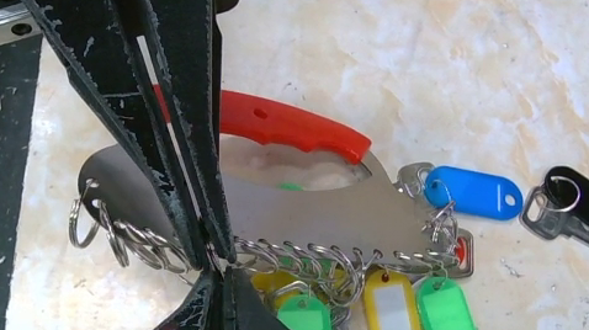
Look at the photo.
[request] As the camera sees it, how much left or right, up or down, and forward or back does the black-tagged key near 574,192 need to travel to get to the blue tag near 483,195? Report lengths in m. A rough figure will do.
[reply] Left by 0.05 metres; down by 0.00 metres; back by 0.01 metres.
[request] In the frame, which way do you look from the glossy green tag near 449,326 to find the blue tag near 483,195: down or up?
[reply] Up.
[request] hey, in this photo is the yellow tag near 391,303 on the left or right side of the blue tag near 483,195?
[reply] Left.
[request] If someone slid the yellow tag near 391,303 over to the black-tagged key, would it travel up or down in the frame?
[reply] Up.
[request] Does shifting the gripper leftward increase its distance from the glossy green tag near 449,326? (yes/no)
[reply] Yes.
